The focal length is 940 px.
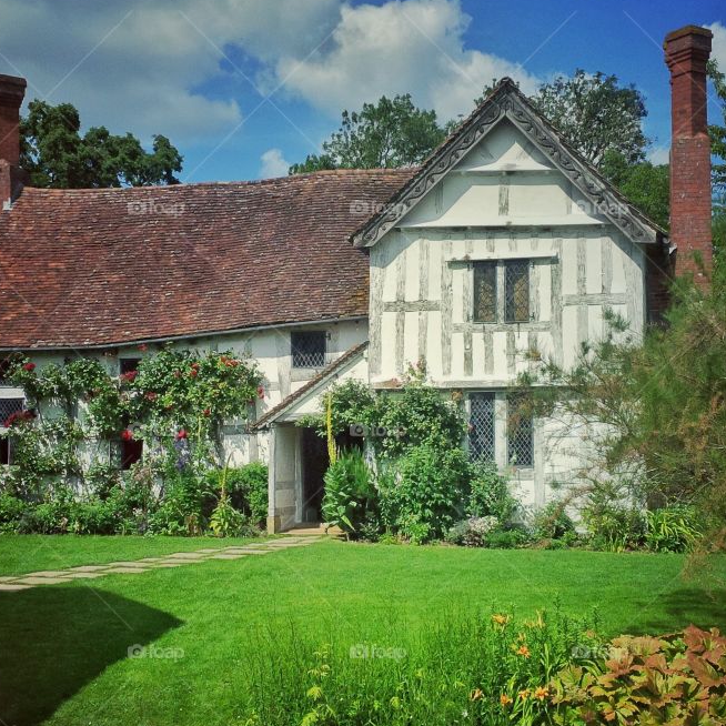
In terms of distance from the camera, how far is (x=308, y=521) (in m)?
18.6

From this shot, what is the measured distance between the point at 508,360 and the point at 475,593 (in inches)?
279

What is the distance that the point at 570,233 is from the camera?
1667 cm

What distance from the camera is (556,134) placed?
53.4 ft

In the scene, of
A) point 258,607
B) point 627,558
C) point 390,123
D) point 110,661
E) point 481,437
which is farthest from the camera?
point 390,123

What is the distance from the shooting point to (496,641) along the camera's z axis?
595 cm

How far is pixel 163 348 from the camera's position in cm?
1951

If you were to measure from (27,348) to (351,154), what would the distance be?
83.0 feet

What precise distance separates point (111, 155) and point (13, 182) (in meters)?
10.3

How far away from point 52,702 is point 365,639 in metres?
2.35

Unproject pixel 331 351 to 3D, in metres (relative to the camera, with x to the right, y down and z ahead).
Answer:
(-0.62, -0.22, 18.42)

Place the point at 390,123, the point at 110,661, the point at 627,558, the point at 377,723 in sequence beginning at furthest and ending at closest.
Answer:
the point at 390,123 → the point at 627,558 → the point at 110,661 → the point at 377,723

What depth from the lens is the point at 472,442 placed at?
54.4ft

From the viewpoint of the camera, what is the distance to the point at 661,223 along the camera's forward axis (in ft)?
105

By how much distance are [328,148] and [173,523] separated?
28454mm

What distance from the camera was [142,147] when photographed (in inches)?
1340

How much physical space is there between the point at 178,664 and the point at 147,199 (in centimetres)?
1739

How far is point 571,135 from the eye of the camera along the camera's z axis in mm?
38751

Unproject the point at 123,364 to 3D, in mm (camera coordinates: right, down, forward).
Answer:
(-5081, 41, 20034)

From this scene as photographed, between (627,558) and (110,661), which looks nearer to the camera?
(110,661)

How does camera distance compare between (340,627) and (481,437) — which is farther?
(481,437)

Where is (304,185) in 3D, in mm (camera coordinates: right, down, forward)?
(-1346, -4073, 22002)

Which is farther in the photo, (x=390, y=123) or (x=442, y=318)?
(x=390, y=123)
